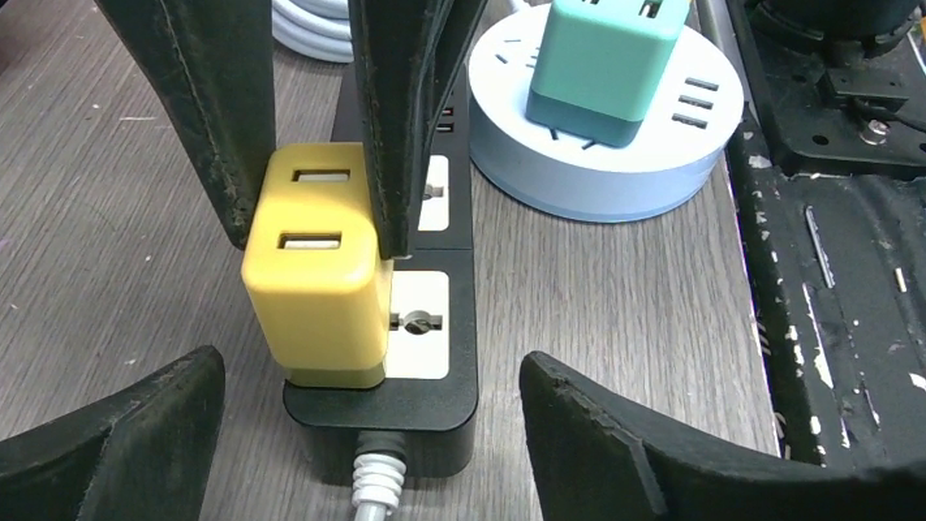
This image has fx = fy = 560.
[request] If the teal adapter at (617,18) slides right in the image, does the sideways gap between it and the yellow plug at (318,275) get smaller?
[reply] no
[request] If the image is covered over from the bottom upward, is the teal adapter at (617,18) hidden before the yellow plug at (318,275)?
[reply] no
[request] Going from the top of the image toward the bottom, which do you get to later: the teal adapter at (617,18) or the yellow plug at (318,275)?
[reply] the yellow plug
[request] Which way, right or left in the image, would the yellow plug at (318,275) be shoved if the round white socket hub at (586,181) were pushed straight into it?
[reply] left
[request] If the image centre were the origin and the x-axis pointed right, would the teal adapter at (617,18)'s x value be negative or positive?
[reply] positive
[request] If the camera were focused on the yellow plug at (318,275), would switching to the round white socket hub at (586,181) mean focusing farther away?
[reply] yes
